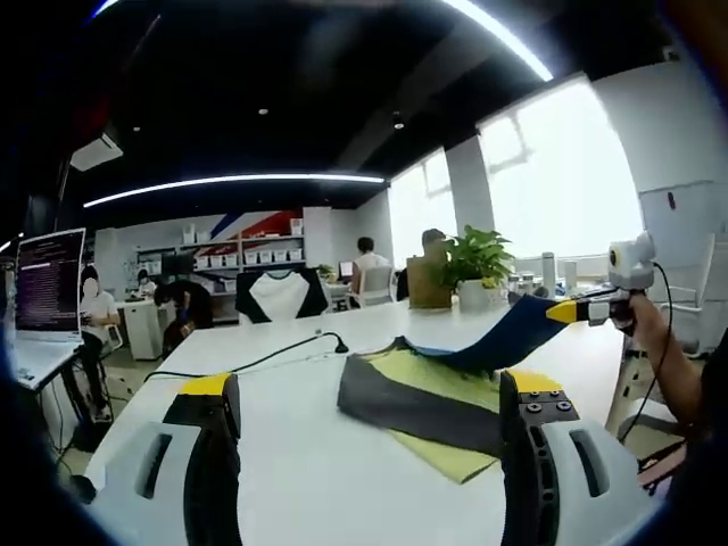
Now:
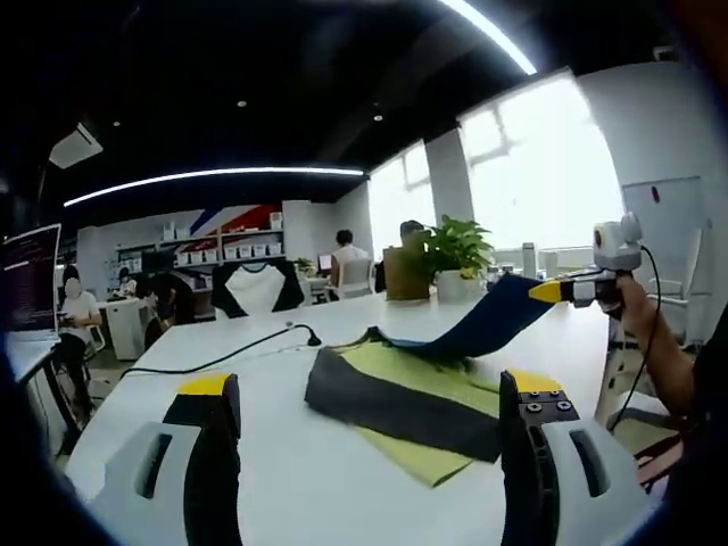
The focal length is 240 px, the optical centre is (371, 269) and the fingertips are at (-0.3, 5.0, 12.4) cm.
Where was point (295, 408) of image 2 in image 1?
[326, 412]
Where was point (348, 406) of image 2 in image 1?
[379, 411]
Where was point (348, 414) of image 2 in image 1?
[379, 418]
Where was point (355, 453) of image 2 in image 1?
[384, 453]
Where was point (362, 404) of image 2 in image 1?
[392, 409]
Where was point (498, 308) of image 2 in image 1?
[519, 326]
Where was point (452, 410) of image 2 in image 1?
[477, 414]
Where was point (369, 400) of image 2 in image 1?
[398, 406]
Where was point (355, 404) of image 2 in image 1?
[385, 409]
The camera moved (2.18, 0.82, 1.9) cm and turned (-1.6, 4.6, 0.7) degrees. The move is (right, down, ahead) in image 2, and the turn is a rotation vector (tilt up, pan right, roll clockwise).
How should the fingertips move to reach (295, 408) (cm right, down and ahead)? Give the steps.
Same point in image 1: (326, 412)
Lens distortion: too large to triangulate
Depth by eye ~ 29.6 cm
Right of the camera ~ -11.3 cm
Down from the camera ~ 20.5 cm
From the fingertips = (right, down, depth) - fingertips = (-11.3, 20.5, 29.6) - (-0.3, 5.0, 12.4) = (-11.0, 15.5, 17.2) cm
Between the fingers? no
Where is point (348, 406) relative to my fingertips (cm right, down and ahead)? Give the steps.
Same point in image 1: (379, 411)
Lens distortion: too large to triangulate
Depth by eye ~ 28.8 cm
Right of the camera ~ -3.2 cm
Down from the camera ~ 18.7 cm
From the fingertips = (right, down, depth) - fingertips = (-3.2, 18.7, 28.8) - (-0.3, 5.0, 12.4) = (-2.9, 13.7, 16.4) cm
Between the fingers? no
